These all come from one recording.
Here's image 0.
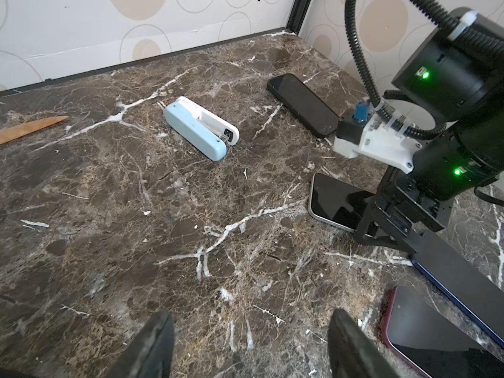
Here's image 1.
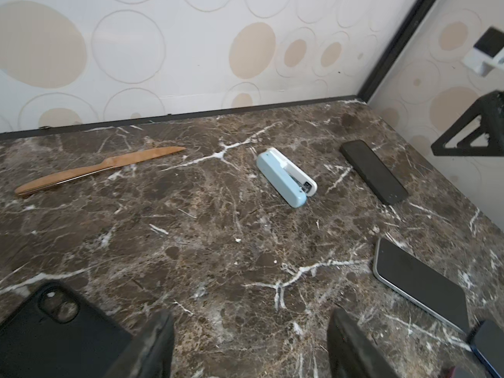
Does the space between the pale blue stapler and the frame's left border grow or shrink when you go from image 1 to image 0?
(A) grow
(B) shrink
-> B
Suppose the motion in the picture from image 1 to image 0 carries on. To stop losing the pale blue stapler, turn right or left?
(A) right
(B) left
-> B
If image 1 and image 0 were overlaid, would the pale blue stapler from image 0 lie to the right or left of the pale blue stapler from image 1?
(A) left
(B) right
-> A
